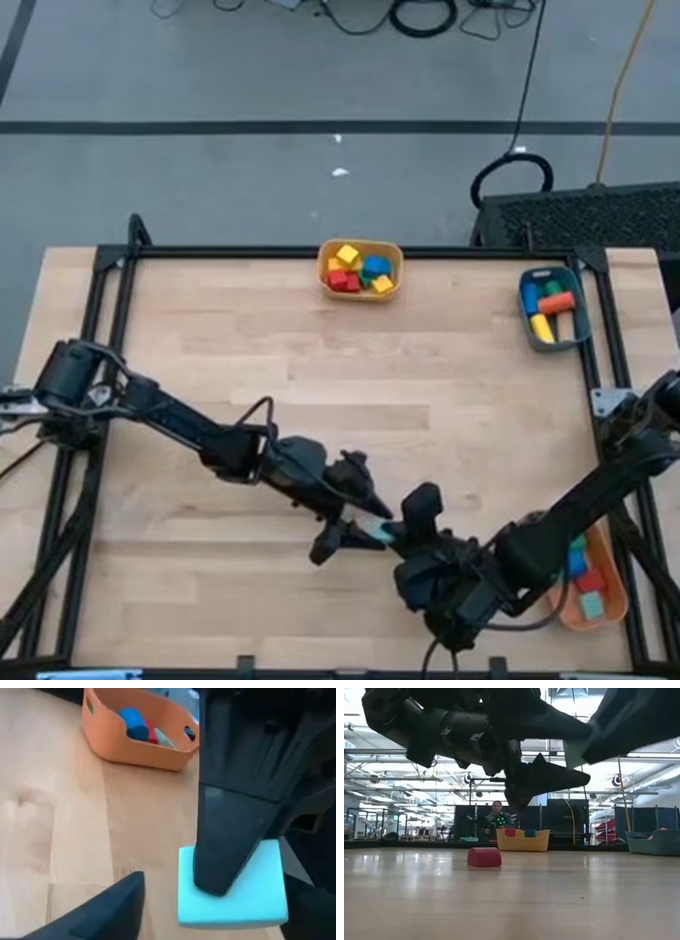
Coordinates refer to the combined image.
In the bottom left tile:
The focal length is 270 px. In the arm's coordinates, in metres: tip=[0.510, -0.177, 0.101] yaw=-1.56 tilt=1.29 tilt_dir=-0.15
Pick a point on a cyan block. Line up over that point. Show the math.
Cyan block: pixel (233, 888)
Spot straight below the gripper: (206, 888)
Error right in the image ≈ 0.001 m
Error up in the image ≈ -0.012 m
Image right, in the arm's axes = (cos(yaw), sin(yaw)) = (cos(-1.56), sin(-1.56)) = (0.011, -1.000)
Image up, in the arm's axes = (-sin(yaw), cos(yaw)) = (1.000, 0.011)
Move = error right × image right + error up × image up = 0.001 × (0.011, -1.000) + (-0.012) × (1.000, 0.011) = (-0.012, -0.001) m
New position = tip + move = (0.510, -0.177) + (-0.012, -0.001) = (0.498, -0.178) m
Length of the move = √((-0.012)² + (-0.001)²) = 0.012 m
Lined up before moving (within 0.02 m)? 0.012 < 0.02, so yes
